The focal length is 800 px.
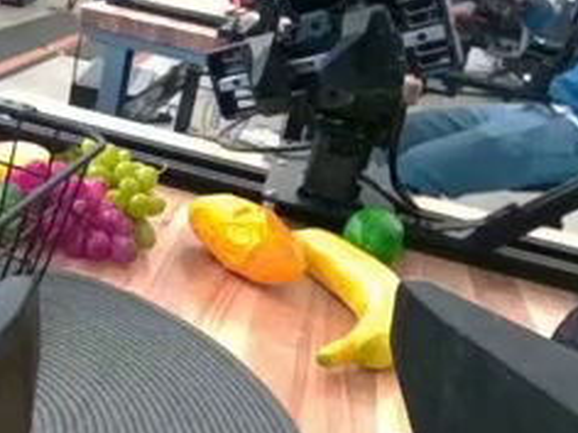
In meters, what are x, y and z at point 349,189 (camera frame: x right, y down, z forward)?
(0.053, -0.026, 0.759)

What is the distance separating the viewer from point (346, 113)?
73.4cm

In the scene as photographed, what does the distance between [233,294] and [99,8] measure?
1.404 m

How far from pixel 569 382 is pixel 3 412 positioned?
5.8 cm

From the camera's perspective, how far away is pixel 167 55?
1790mm

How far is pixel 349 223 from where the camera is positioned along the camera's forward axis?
684 mm

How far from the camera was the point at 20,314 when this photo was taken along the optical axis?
9.0cm

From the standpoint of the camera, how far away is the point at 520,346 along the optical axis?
8.9cm

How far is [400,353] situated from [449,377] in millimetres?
15

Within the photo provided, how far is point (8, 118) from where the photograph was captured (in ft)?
2.515

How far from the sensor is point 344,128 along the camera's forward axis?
2.442 ft

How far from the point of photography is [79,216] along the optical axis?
0.563 metres

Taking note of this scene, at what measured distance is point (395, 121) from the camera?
28.82 inches

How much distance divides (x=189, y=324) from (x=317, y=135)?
0.292m

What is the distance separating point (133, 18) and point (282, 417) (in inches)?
59.23

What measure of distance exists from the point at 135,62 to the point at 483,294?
1.393 metres

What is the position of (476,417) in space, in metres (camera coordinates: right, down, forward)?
(0.019, 0.021, 0.090)

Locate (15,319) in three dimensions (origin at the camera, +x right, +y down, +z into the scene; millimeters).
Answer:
(-31, 12, 88)
